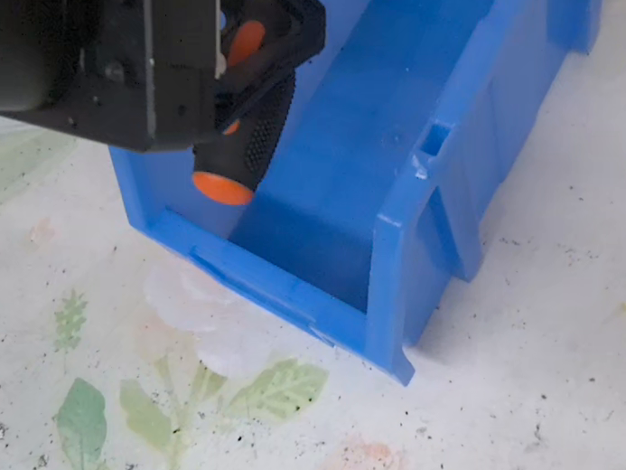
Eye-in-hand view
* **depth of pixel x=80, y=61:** 0.160 m
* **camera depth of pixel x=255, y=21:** 0.222 m
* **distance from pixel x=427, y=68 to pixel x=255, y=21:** 0.161 m
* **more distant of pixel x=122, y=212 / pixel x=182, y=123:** Pixel x=122, y=212
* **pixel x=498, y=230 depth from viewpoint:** 0.301 m
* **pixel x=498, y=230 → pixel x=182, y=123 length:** 0.194 m
